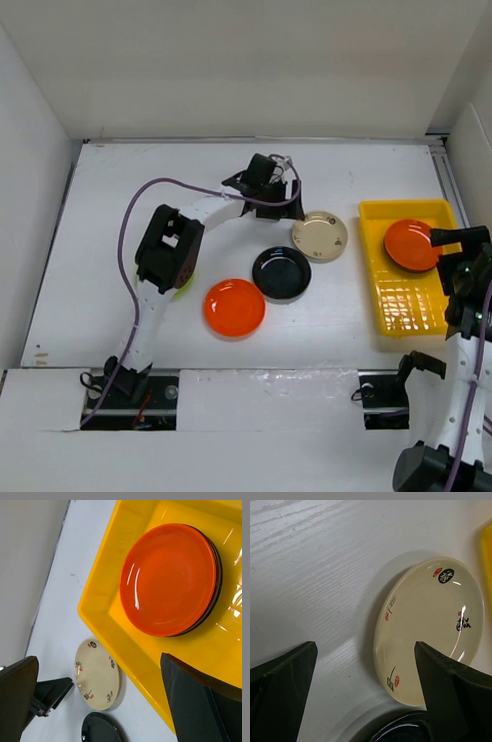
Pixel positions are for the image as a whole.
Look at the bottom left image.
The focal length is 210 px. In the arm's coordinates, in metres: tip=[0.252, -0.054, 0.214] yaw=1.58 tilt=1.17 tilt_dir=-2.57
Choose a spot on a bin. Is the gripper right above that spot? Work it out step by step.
Bin: at (235, 646)
Spot straight below the gripper: (221, 647)
Offset right in the image ≈ 0.016 m
Offset up in the image ≈ 0.002 m
Image right, in the arm's axes = (cos(yaw), sin(yaw)) = (cos(1.58), sin(1.58)) = (-0.009, 1.000)
Image up, in the arm's axes = (-sin(yaw), cos(yaw)) = (-1.000, -0.009)
Move = offset right * image right + offset up * image up = 0.016 * (-0.009, 1.000) + 0.002 * (-1.000, -0.009) = (-0.002, 0.016) m
Goal = tip + move = (0.252, -0.054) + (-0.002, 0.016) = (0.250, -0.038) m
Length of the move = sqrt((-0.002)^2 + 0.016^2) = 0.016 m
Lined up (within 0.02 m)? 0.016 < 0.02, so yes
